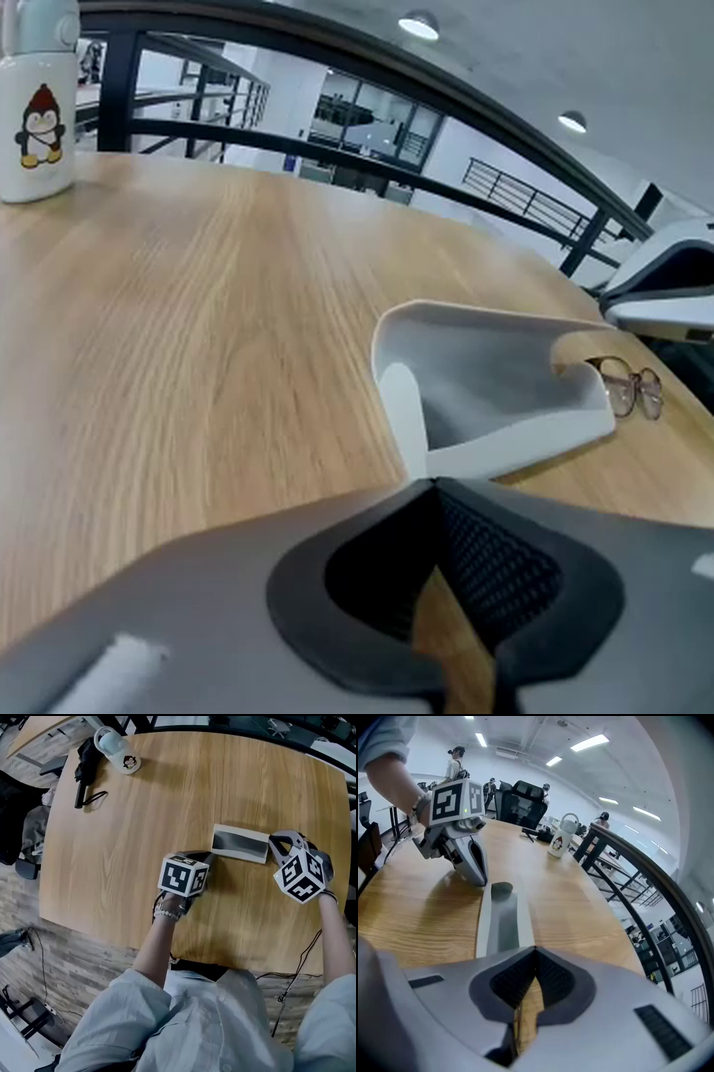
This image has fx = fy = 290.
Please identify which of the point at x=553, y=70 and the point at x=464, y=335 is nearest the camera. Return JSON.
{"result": "point at x=464, y=335"}
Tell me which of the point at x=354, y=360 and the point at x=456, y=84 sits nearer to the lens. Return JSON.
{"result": "point at x=354, y=360"}
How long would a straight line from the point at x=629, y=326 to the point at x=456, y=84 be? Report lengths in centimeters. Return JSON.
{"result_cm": 60.6}
